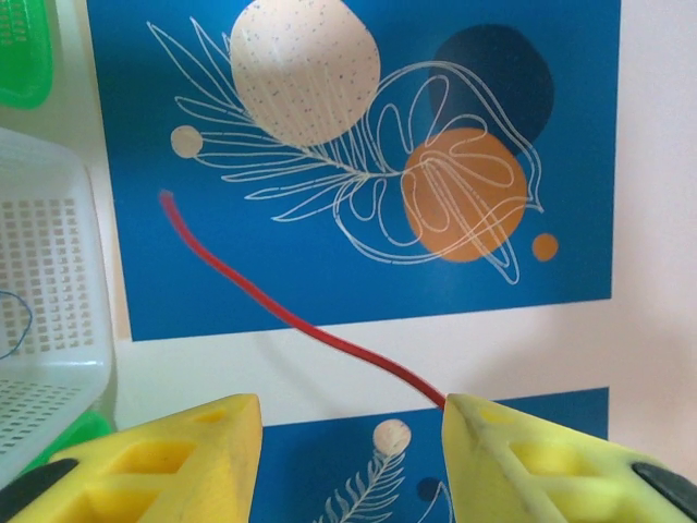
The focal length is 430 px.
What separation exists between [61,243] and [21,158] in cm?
10.8

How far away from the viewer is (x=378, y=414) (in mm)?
552

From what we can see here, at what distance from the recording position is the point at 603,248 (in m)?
0.557

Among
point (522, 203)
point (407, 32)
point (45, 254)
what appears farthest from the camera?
point (522, 203)

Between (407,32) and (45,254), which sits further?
(407,32)

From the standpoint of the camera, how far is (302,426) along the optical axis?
0.543 meters

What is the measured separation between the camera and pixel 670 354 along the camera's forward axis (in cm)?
59.0

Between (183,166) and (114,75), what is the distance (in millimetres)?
119

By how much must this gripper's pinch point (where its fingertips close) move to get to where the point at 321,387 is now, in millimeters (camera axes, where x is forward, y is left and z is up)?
(444, 32, -125)

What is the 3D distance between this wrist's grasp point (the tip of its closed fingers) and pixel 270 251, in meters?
0.427

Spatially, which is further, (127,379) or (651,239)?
(651,239)

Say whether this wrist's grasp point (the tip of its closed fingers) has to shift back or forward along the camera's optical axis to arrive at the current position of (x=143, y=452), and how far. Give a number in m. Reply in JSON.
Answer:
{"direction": "back", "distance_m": 0.023}

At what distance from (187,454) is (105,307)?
48.4 cm

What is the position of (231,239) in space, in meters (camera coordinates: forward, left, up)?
(0.502, 0.135, 0.026)

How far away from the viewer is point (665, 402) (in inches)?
23.59

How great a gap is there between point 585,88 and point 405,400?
451mm

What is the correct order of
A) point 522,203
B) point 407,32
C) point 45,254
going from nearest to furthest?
point 45,254 < point 407,32 < point 522,203

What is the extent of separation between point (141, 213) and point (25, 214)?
4.36 inches

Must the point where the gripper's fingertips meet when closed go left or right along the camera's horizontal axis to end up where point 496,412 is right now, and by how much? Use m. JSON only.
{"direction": "right", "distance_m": 0.027}

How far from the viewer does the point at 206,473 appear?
0.062 meters

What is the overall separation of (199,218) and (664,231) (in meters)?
0.598

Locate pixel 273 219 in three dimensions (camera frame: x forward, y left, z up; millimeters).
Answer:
(504, 85, 49)

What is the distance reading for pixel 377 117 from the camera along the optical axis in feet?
1.642

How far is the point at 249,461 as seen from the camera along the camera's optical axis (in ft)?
0.287

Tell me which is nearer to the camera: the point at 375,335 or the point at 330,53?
the point at 330,53

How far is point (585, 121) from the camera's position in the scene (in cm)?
53.0

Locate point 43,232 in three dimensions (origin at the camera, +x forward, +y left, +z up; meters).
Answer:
(0.452, 0.324, 0.031)
